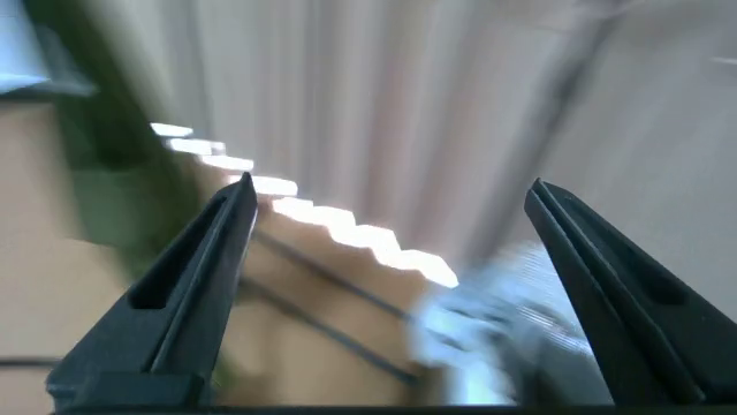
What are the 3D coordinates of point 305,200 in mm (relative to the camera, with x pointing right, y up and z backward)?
(-208, 32, -1264)

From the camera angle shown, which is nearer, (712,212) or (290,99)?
(712,212)

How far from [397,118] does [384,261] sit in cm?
45.6

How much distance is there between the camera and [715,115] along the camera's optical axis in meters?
0.664

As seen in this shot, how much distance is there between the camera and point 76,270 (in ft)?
3.537

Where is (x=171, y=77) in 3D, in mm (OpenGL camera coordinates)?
(-629, 422, -1185)

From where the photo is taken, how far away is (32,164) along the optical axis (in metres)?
1.349

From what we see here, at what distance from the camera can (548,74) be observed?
28.40 inches

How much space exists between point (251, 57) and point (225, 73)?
14.2 centimetres

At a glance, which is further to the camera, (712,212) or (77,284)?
(77,284)

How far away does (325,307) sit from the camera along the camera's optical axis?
103.6 cm

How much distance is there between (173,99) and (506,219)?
44.16 inches

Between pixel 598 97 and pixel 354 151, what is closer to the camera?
pixel 598 97

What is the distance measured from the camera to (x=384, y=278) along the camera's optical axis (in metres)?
1.122

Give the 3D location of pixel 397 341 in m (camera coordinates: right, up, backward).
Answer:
(0.079, -0.346, -0.982)

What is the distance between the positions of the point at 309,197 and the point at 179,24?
0.616 m

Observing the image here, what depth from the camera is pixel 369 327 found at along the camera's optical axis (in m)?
1.003

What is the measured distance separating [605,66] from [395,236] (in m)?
0.718

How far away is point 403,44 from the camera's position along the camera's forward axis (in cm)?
79.8

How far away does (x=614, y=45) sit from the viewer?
654mm

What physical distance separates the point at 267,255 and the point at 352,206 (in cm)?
30.2
